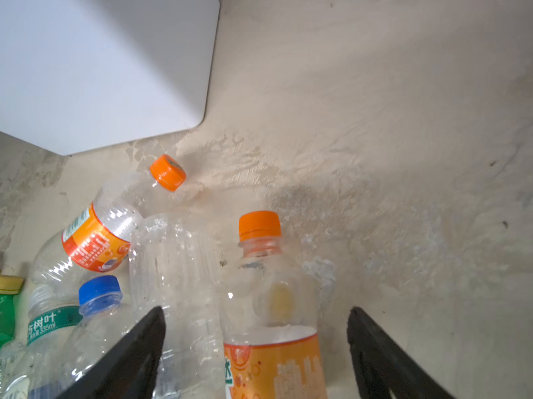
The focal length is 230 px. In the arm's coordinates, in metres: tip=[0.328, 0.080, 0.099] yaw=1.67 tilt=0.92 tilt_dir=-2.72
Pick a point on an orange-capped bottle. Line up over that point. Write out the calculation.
Orange-capped bottle: at (269, 311)
Spot straight below the gripper: (281, 317)
Offset right in the picture ≈ -0.006 m
Offset up in the picture ≈ 0.003 m
Picture right, in the arm's axes = (cos(yaw), sin(yaw)) = (cos(1.67), sin(1.67)) = (-0.099, 0.995)
Picture up, in the arm's axes = (-sin(yaw), cos(yaw)) = (-0.995, -0.099)
Move = offset right × picture right + offset up × picture up = -0.006 × (-0.099, 0.995) + 0.003 × (-0.995, -0.099) = (-0.002, -0.006) m
Goal = tip + move = (0.328, 0.080) + (-0.002, -0.006) = (0.326, 0.074) m
Distance to move = √((-0.002)² + (-0.006)²) = 0.006 m
Lined up before the move (within 0.02 m)? 0.006 < 0.02, so yes
